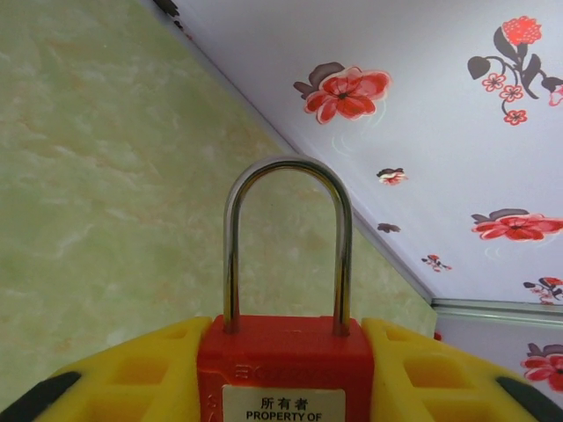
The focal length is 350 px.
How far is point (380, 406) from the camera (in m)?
0.071
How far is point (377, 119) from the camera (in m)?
0.440
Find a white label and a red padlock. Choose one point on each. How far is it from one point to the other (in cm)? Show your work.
White label: pixel (244, 403), depth ≈ 7.4 cm
Red padlock: pixel (268, 368), depth ≈ 7.3 cm
Offset in the image plane ≈ 1.0 cm
Depth offset = 7.4 - 7.3 = 0.1 cm
Distance = √(offset in the image plane² + depth offset²) = √(1.0² + 0.1²) = 1.0 cm
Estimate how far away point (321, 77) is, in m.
0.417
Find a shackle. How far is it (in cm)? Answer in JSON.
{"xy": [310, 166], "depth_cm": 7.9}
